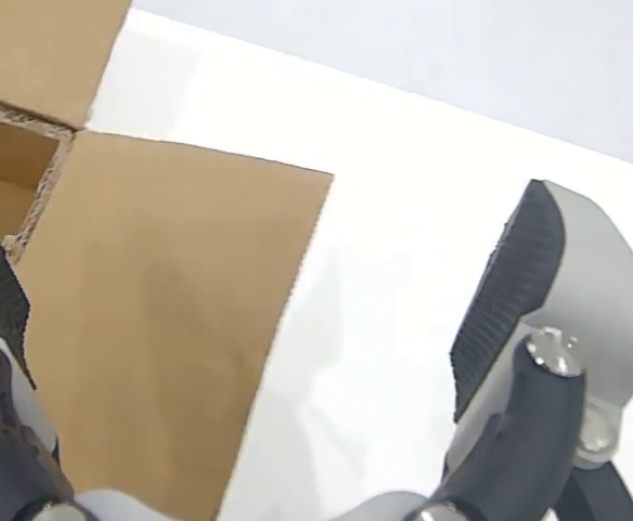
Prompt: depth from camera for pixel (218, 226)
Report lengths in centimeters. Answer in a sentence.
Response: It's about 20 cm away.

Prompt: depth from camera for pixel (463, 215)
Report lengths in centimeters. Answer in a sentence.
Response: It's about 39 cm away.

Prompt: depth from camera for pixel (447, 327)
Report lengths in centimeters. Answer in a sentence.
Response: It's about 37 cm away.

